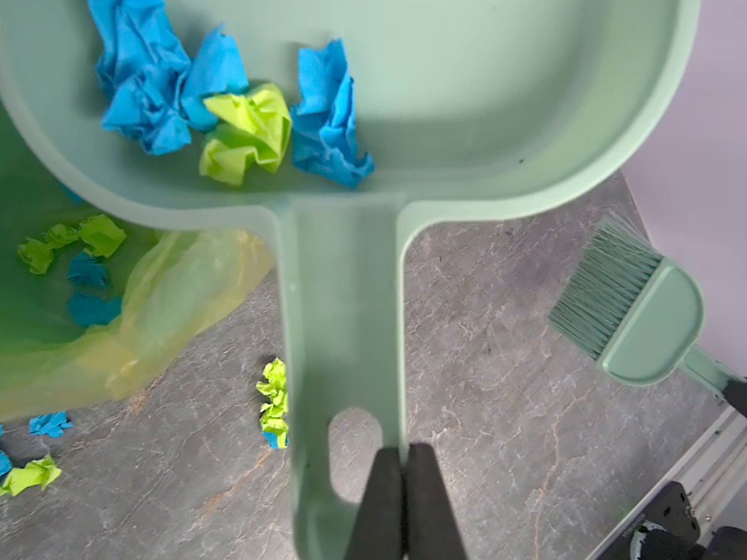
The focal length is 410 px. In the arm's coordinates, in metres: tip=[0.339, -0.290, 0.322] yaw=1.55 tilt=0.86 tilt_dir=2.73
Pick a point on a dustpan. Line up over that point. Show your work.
Dustpan: pixel (510, 5)
Going straight down, the gripper lands at: (252, 407)
Offset right in the image ≈ 0.027 m
Offset up in the image ≈ 0.116 m
Image right, in the arm's axes = (cos(yaw), sin(yaw)) = (cos(1.55), sin(1.55)) = (0.021, 1.000)
Image up, in the arm's axes = (-sin(yaw), cos(yaw)) = (-1.000, 0.021)
Move = offset right * image right + offset up * image up = 0.027 * (0.021, 1.000) + 0.116 * (-1.000, 0.021) = (-0.115, 0.029) m
Goal = tip + move = (0.339, -0.290) + (-0.115, 0.029) = (0.224, -0.261) m
Distance to move = sqrt((-0.115)^2 + 0.029^2) = 0.119 m
Already lined up (within 0.02 m)? 0.119 >= 0.02, so no
